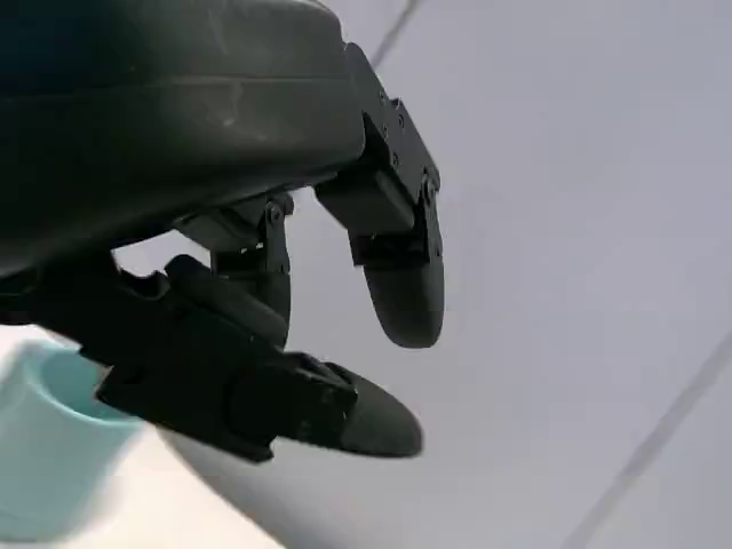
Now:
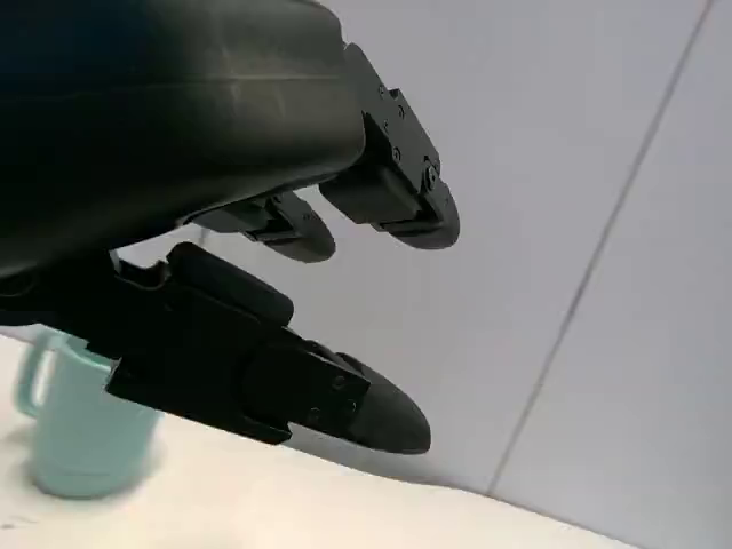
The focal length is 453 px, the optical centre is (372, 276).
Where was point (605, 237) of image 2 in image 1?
[681, 391]
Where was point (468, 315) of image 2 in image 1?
[491, 437]
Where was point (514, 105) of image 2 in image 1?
[597, 214]
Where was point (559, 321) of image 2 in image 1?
[602, 477]
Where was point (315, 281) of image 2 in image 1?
[330, 353]
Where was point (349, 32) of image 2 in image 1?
[430, 104]
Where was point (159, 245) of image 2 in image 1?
hidden
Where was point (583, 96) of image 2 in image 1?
[684, 221]
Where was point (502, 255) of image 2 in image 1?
[547, 379]
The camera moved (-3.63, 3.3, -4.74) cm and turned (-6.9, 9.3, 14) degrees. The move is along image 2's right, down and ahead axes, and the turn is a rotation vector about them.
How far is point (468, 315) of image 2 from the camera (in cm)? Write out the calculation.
In image 1: (491, 437)
Lens distortion: small
With the camera's turn undone = (491, 437) rotated by (6.9, -9.3, -14) degrees = (440, 352)
Disparity in y = 352 - 315 = 37 px
Pixels from centre = 352 - 276 = 76 px
Depth = (focal length * move down - pixels from centre * move ahead) / disparity = (453 * 3.3 - 76 * (-4.74)) / 37 = (1494.9 - (-360.24)) / 37 = 1855.14 / 37 = 50.1 cm
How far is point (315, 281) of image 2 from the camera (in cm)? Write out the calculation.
In image 1: (330, 353)
Lens distortion: small
With the camera's turn undone = (330, 353) rotated by (6.9, -9.3, -14) degrees = (270, 316)
Disparity in x = 270 - 315 = -45 px
Pixels from centre = 270 - 372 = -102 px
Depth = (focal length * move right - pixels from centre * move ahead) / disparity = (453 * (-3.63) - (-102) * (-4.74)) / (-45) = (-1644.39 - 483.48) / (-45) = -2127.87 / (-45) = 47.3 cm
